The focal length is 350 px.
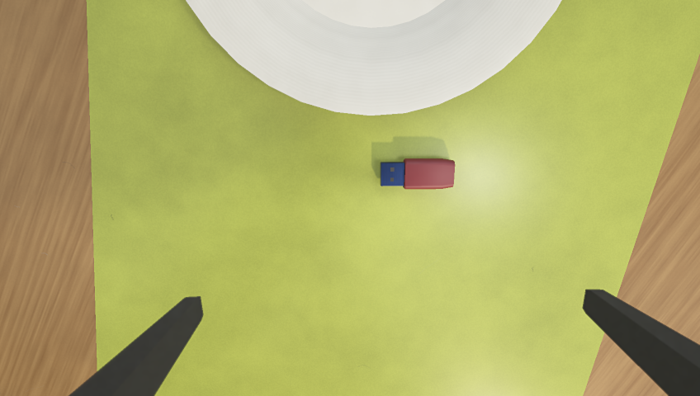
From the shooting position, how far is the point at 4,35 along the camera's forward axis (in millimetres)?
167

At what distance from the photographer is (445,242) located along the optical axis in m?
0.194

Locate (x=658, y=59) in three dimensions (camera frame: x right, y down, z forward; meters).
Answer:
(0.152, -0.068, 0.174)

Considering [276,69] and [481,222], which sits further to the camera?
[481,222]

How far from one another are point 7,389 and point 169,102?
20.3 cm

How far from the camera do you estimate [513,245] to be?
19.5 cm

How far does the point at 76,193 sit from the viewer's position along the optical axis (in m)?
0.185

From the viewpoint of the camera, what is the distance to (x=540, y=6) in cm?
15.4

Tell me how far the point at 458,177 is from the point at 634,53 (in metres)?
0.103

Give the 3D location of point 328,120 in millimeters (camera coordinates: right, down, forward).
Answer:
(-11, -39, 178)

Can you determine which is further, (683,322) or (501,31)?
(683,322)

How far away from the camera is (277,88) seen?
160 mm

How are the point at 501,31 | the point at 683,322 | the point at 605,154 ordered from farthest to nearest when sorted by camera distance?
the point at 683,322
the point at 605,154
the point at 501,31

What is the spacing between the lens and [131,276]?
0.643 feet

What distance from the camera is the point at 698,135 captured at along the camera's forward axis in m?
0.183

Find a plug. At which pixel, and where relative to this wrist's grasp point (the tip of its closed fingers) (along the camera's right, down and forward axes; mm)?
(418, 173), offset (23, -41, 79)

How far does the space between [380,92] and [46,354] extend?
0.791 feet

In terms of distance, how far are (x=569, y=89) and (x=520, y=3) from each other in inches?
2.02
